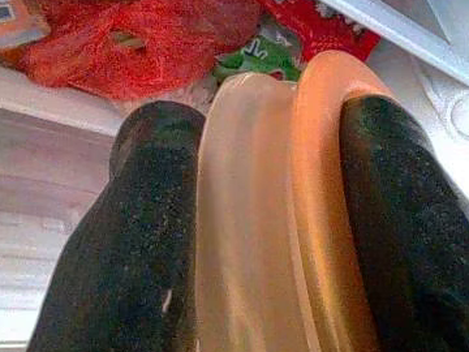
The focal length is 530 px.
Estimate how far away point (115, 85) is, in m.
0.426
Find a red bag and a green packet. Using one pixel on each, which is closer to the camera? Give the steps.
Red bag: at (147, 46), depth ≈ 41.8 cm
Green packet: at (263, 55), depth ≈ 46.4 cm
Depths: 41.8 < 46.4
Closer to the camera: red bag
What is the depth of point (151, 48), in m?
0.418
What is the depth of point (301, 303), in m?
0.066
